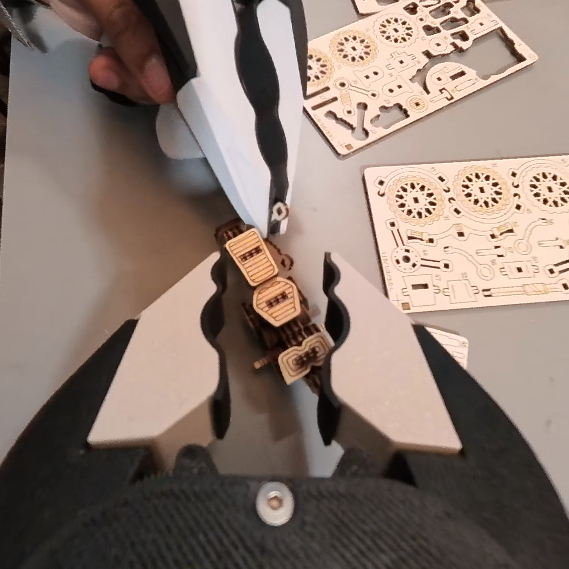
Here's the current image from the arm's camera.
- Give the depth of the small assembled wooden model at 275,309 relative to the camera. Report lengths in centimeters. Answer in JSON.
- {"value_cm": 12.9}
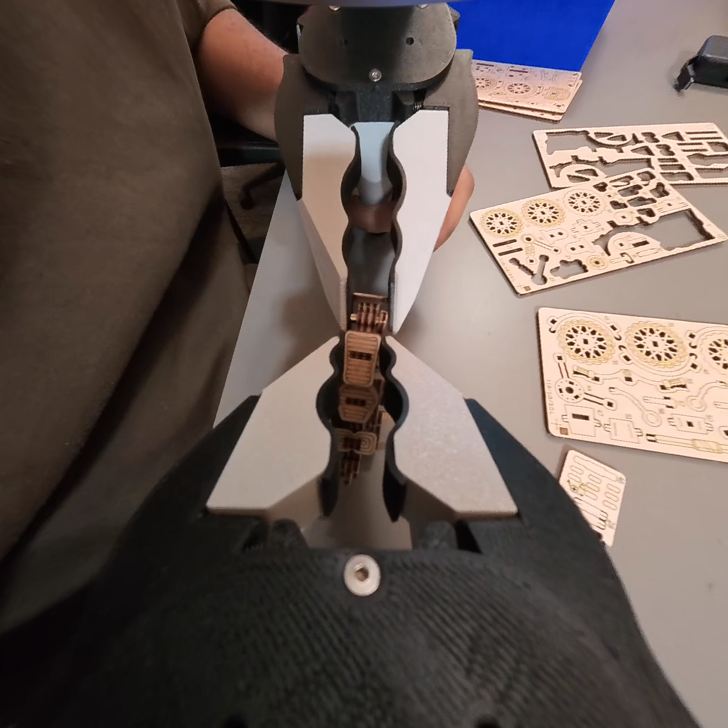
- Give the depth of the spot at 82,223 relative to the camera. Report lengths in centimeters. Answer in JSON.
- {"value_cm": 13.7}
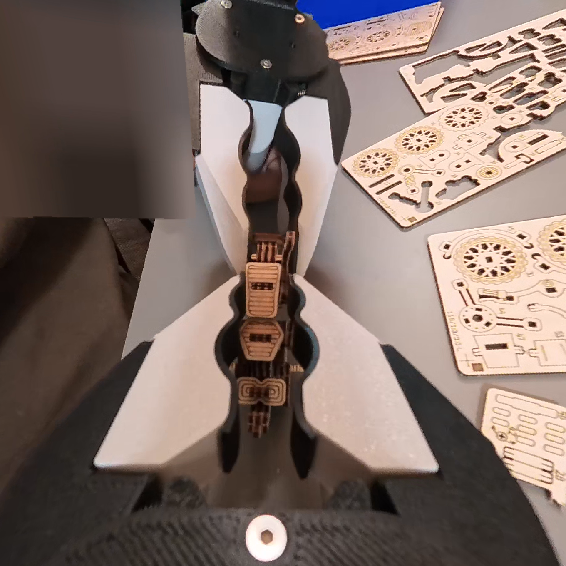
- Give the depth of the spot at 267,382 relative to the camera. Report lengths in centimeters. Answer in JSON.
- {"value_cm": 13.8}
